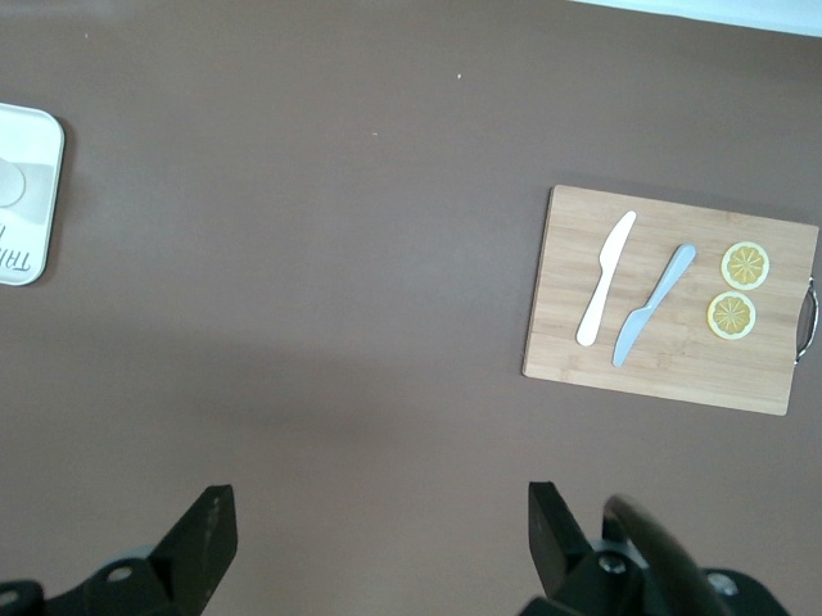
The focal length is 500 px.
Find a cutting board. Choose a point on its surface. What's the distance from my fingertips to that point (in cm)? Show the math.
Where the fingertips would meet: pixel (381, 490), depth ≈ 16.4 cm
Cutting board: pixel (677, 359), depth ≈ 60.6 cm
Forward = object depth - fingertip depth = 60.6 - 16.4 = 44.2 cm
Right of the fingertips ≈ 33.4 cm
Down from the fingertips ≈ 0.2 cm
Distance = sqrt(forward^2 + right^2 + down^2) = sqrt(44.2^2 + 33.4^2 + 0.2^2) = 55.4 cm
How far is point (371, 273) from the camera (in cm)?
62.1
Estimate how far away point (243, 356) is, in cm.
62.4
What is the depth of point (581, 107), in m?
0.61
